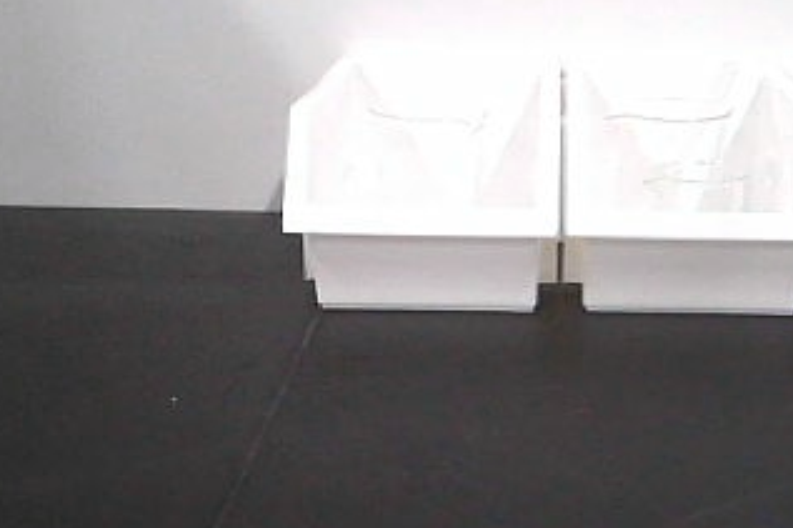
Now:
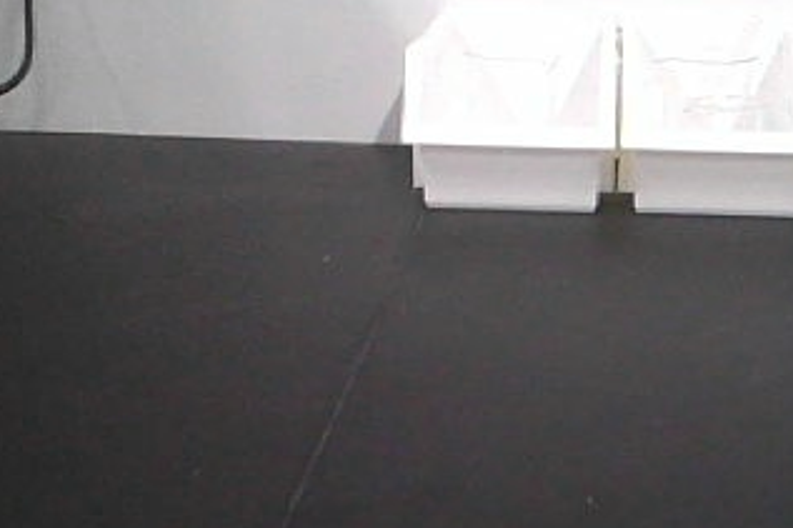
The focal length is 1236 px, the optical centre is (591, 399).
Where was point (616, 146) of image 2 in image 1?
[560, 231]
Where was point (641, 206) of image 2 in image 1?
[593, 303]
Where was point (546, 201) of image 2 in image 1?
[472, 298]
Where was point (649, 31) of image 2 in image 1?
[598, 72]
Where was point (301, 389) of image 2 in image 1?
out of view
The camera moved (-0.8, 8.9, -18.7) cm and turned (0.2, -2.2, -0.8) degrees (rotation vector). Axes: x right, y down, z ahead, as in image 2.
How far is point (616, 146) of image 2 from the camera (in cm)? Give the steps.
In image 1: (560, 231)
Lens distortion: small
With the camera's turn undone = (560, 231) rotated by (-0.2, 2.2, 0.8) degrees = (610, 235)
Parallax in y = 235 - 146 = 89 px
Pixels from centre = 235 - 399 = -164 px
Depth = (focal length × move down - pixels from centre × move ahead) / parallax = (1236 × 8.9 - (-164) × (-18.7)) / 89 = (11000.4 - 3066.8) / 89 = 7933.6 / 89 = 89.1 cm
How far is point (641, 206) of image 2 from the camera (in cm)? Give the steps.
In image 1: (593, 303)
Lens distortion: small
With the camera's turn undone = (593, 303) rotated by (-0.2, 2.2, 0.8) degrees = (642, 308)
Parallax in y = 308 - 206 = 102 px
Pixels from centre = 308 - 399 = -91 px
Depth = (focal length × move down - pixels from centre × move ahead) / parallax = (1236 × 8.9 - (-91) × (-18.7)) / 102 = (11000.4 - 1701.7) / 102 = 9298.7 / 102 = 91.2 cm
